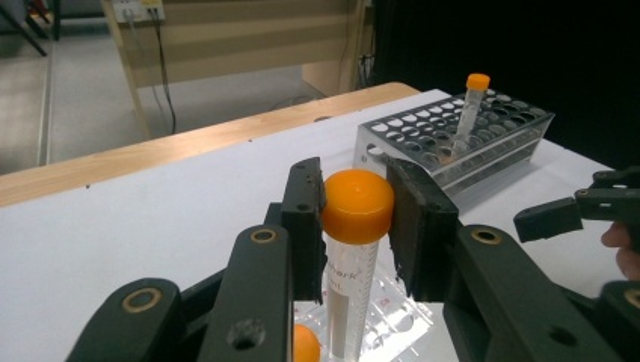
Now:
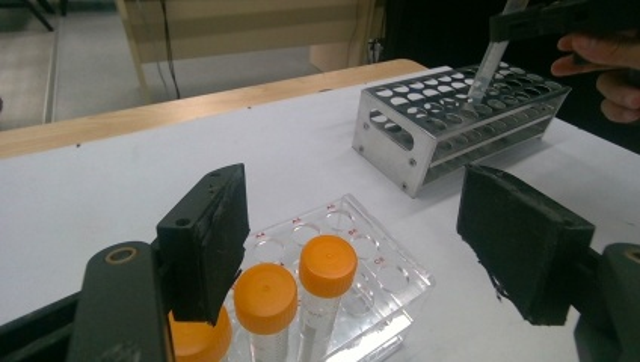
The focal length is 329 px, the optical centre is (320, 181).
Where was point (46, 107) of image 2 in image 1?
[41, 133]
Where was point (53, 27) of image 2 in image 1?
[46, 52]
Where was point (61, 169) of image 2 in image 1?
[72, 212]
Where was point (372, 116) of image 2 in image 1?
[368, 149]
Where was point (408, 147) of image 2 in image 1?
hidden
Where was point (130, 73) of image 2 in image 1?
[124, 95]
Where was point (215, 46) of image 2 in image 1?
[209, 68]
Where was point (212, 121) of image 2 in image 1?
[215, 156]
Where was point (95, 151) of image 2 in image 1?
[105, 192]
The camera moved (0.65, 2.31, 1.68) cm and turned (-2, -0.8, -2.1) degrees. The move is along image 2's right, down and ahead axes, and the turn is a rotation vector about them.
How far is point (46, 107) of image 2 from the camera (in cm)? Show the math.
In image 1: (41, 133)
Lens distortion: small
Corrected for the turn = (41, 133) rotated by (2, 0.8, 2.1) degrees = (49, 112)
Shift in y = 112 - 107 = 5 px, too small to triangulate
Depth by eye ≈ 172.2 cm
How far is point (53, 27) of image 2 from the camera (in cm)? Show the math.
In image 1: (46, 52)
Lens distortion: small
Corrected for the turn = (46, 52) rotated by (2, 0.8, 2.1) degrees = (55, 30)
Shift in y = 30 - 27 = 3 px, too small to triangulate
Depth by eye ≈ 268.9 cm
